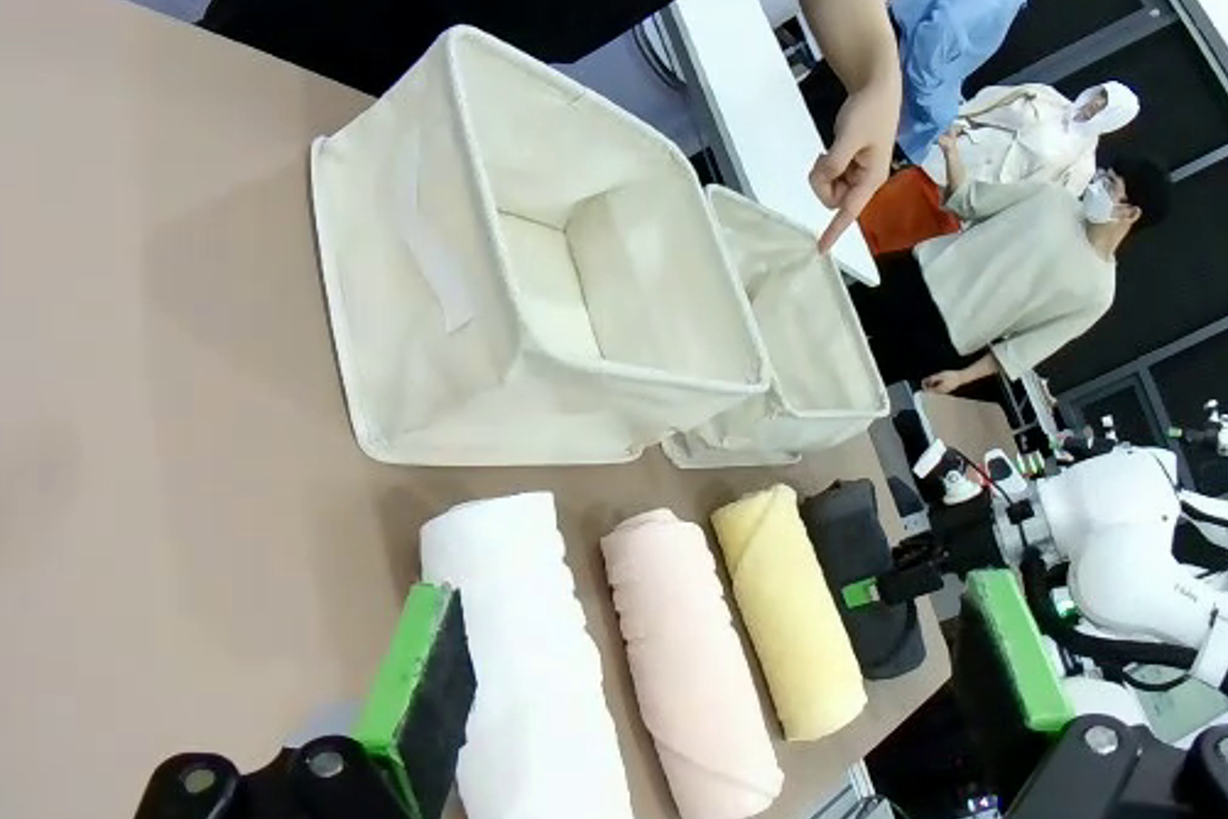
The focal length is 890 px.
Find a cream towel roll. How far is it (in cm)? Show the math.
Location: (694, 685)
Opposite edges: (634, 684), (744, 650)
Size in pixels = √((744 − 634)² + (684 − 650)²) = 115 px
True size ≈ 7.6 cm
Distance from the camera = focal length × true size ÷ size in pixels = 890 × 7.6 ÷ 115 = 58.8 cm
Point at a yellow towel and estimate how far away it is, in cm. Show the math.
Location: (770, 562)
Opposite edges: (747, 496), (833, 731)
Size in pixels = √((833 − 747)² + (731 − 496)²) = 250 px
True size ≈ 20.9 cm
Distance from the camera = focal length × true size ÷ size in pixels = 890 × 20.9 ÷ 250 = 74.4 cm
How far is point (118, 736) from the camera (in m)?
0.277
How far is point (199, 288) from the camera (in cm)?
40.9
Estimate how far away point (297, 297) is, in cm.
46.7
